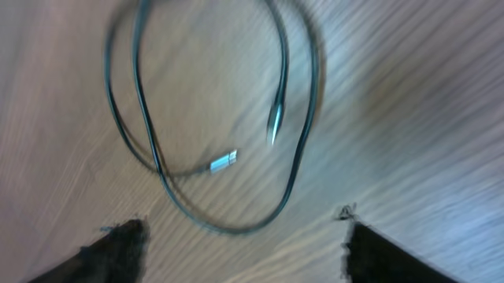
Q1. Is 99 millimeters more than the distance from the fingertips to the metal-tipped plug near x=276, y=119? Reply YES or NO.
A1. NO

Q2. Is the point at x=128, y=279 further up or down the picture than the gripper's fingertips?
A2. down

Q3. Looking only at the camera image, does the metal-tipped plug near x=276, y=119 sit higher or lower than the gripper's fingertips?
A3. higher

